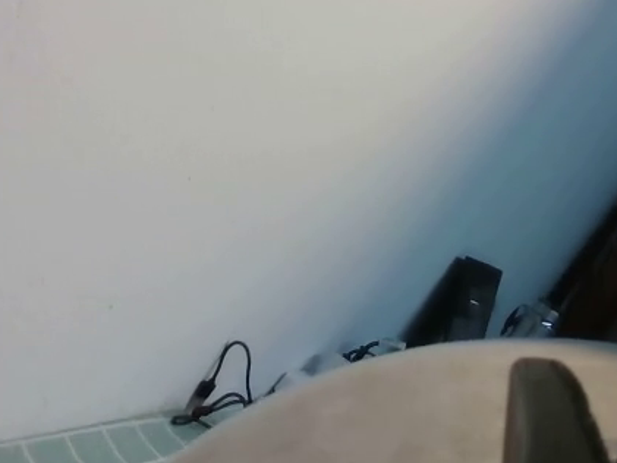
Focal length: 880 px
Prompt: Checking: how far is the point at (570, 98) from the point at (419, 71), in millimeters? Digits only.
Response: 321

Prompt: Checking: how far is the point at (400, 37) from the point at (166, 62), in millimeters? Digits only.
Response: 194

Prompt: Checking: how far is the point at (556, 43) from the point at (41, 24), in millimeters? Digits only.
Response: 525

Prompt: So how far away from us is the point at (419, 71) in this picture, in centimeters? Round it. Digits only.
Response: 65

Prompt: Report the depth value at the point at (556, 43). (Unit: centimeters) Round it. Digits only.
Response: 79

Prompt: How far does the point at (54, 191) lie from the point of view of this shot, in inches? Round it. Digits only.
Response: 19

